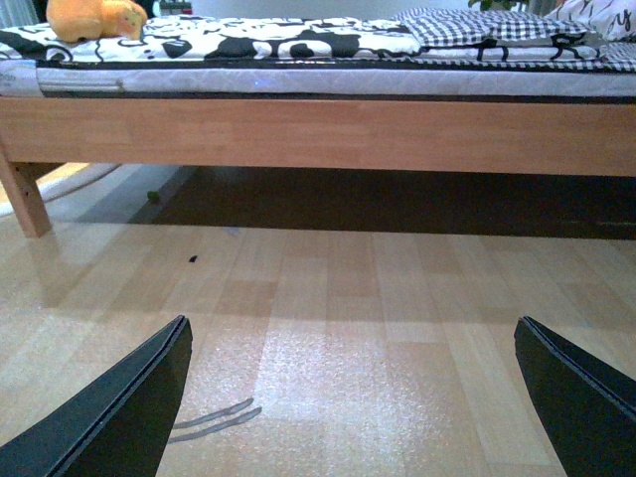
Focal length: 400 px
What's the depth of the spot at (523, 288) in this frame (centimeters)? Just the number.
99.2
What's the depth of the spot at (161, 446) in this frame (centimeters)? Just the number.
8.8
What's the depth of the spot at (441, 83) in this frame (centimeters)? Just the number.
93.6
